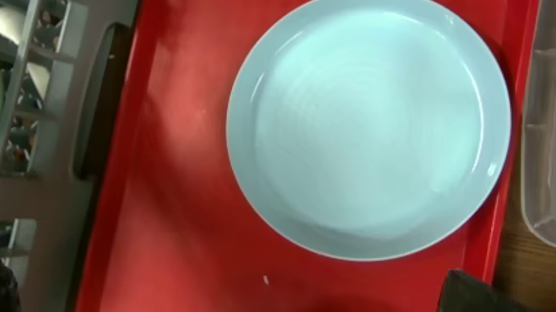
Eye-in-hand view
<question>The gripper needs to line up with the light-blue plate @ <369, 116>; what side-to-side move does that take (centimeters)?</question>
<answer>9.7 cm right, approximately.</answer>
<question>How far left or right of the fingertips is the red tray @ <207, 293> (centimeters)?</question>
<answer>That's 1.8 cm left.</answer>
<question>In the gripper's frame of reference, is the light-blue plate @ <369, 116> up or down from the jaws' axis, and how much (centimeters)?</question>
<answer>You'd move 4.9 cm down.</answer>
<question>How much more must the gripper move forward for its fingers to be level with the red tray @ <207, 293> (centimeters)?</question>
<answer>The red tray @ <207, 293> is 18.6 cm ahead.</answer>
